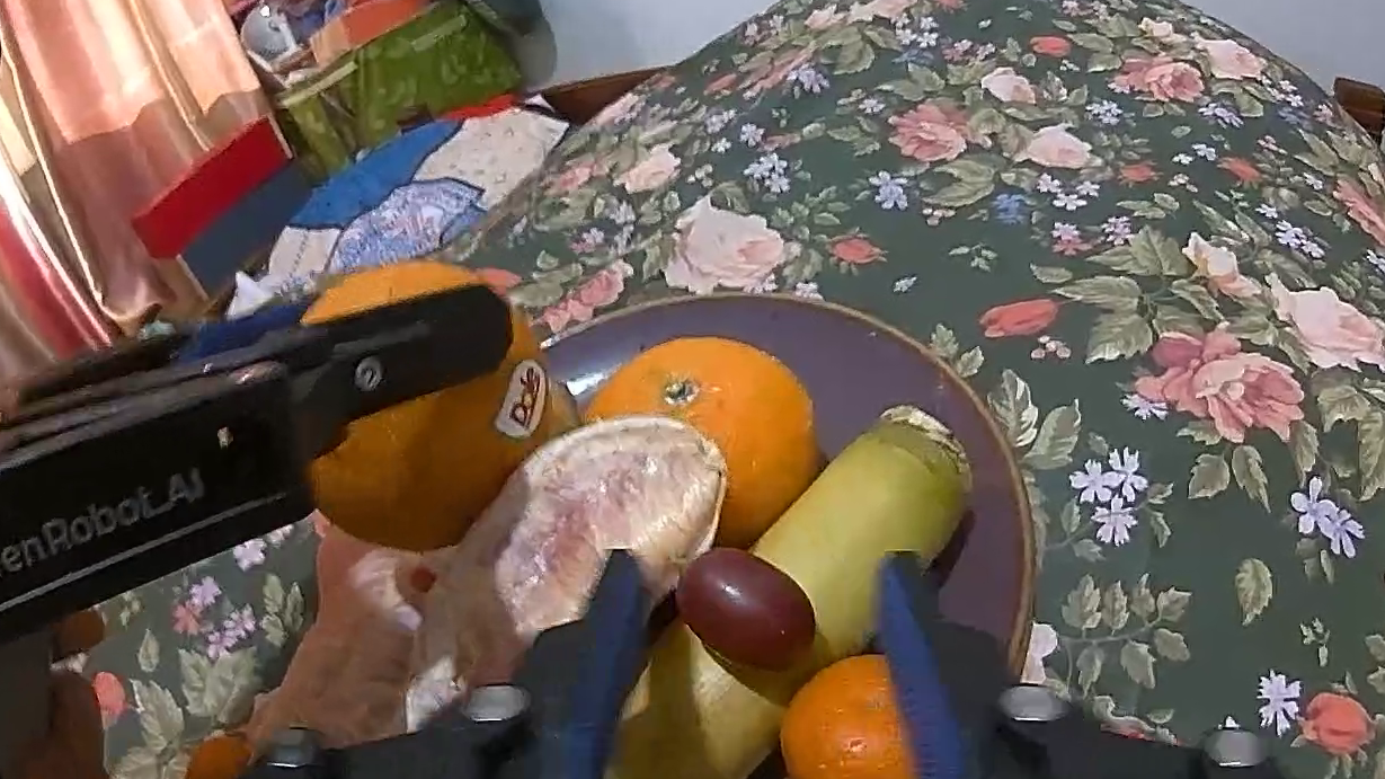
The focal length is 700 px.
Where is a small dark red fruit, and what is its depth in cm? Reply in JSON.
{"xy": [746, 607], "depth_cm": 11.5}
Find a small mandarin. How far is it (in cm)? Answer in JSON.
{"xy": [851, 745], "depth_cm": 11.1}
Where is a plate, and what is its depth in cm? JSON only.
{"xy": [999, 549], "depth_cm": 15.6}
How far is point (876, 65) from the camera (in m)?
0.41
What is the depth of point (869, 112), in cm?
36.0
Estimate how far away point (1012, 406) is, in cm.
19.8
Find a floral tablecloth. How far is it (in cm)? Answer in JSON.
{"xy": [1228, 333], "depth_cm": 20.9}
